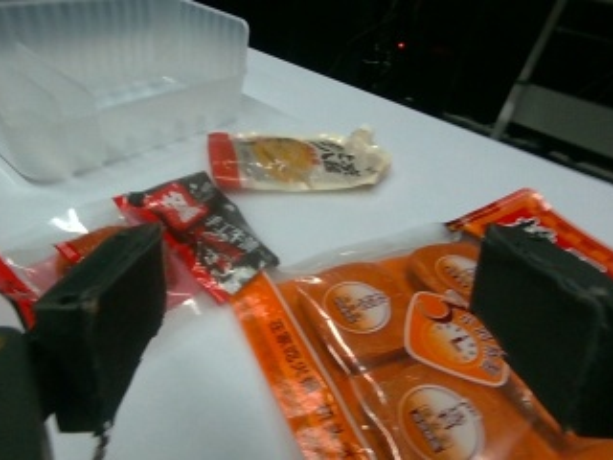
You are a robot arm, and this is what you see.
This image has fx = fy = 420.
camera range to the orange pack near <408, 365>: 8in
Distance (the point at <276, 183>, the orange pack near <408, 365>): 7in
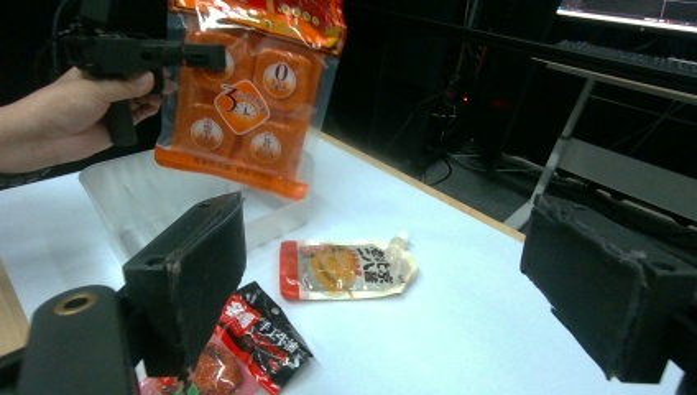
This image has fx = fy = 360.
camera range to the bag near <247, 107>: 16in
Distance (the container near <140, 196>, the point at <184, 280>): 17in
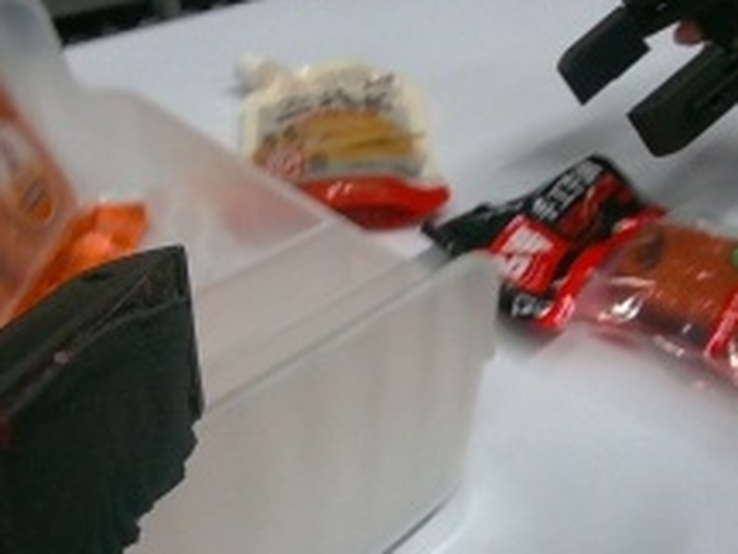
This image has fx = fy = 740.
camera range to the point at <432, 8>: 22in
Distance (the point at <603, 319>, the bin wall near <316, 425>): 6in
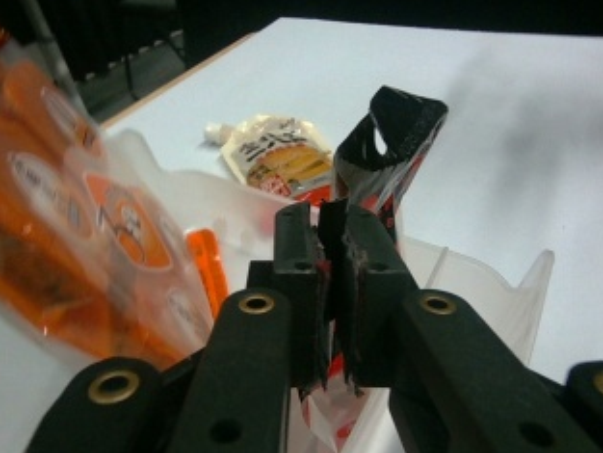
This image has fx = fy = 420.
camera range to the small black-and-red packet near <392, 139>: 5in
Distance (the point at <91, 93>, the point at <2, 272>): 91in
